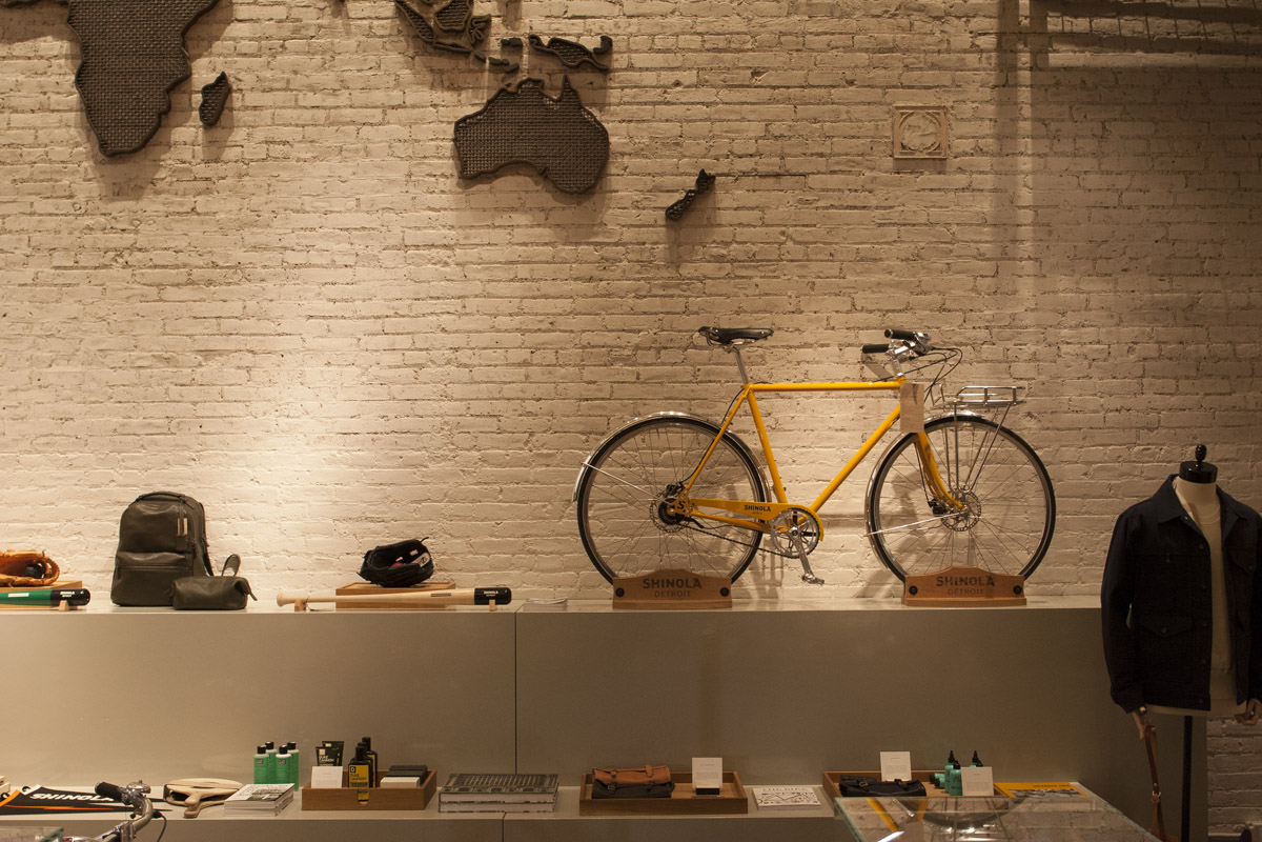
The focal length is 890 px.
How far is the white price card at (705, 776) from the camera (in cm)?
329.5
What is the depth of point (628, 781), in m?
3.301
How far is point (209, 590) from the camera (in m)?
3.627
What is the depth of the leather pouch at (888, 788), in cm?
327.5
